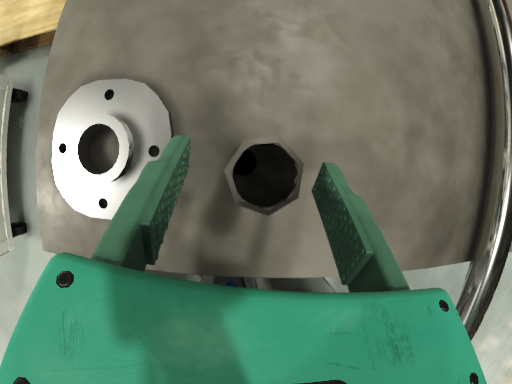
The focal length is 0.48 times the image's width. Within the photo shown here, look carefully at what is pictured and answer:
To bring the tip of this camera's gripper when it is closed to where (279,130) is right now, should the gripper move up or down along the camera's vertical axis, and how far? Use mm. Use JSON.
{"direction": "up", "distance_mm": 46}

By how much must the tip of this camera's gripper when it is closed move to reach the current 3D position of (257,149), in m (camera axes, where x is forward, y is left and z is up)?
(0.041, -0.002, 0.014)

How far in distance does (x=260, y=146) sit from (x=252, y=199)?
3.8 centimetres

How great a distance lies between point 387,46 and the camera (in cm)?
24.8

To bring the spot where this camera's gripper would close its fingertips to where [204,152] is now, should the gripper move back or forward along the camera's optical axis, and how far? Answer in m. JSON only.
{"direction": "forward", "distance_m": 0.101}

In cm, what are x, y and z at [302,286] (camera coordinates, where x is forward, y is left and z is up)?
(50.7, -10.1, -20.6)

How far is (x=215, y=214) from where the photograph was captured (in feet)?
0.845

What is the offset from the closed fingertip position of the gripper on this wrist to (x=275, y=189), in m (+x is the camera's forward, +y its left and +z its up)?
(-0.012, -0.011, -0.017)

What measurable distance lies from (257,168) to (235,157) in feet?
0.447

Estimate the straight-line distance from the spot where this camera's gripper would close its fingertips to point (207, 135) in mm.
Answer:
117

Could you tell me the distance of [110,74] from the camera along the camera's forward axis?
0.719 ft

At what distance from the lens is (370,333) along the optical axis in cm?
4.3

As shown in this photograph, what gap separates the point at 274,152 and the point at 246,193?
0.027m

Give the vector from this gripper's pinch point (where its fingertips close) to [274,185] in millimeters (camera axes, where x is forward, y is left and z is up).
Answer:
(-4, -11, -14)

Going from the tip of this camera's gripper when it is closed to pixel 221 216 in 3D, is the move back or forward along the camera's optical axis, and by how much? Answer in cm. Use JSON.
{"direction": "forward", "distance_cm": 11.4}

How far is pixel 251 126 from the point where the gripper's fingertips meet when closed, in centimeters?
11.3

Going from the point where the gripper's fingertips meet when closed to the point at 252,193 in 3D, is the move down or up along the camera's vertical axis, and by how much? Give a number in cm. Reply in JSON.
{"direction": "down", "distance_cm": 1.9}

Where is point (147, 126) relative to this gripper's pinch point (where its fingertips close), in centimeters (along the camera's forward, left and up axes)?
(7.8, 10.7, 4.7)

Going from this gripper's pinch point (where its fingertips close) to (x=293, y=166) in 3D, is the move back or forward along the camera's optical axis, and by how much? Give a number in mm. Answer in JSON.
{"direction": "back", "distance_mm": 36}

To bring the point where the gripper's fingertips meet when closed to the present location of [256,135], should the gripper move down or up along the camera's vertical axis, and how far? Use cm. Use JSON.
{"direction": "up", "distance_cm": 4.0}
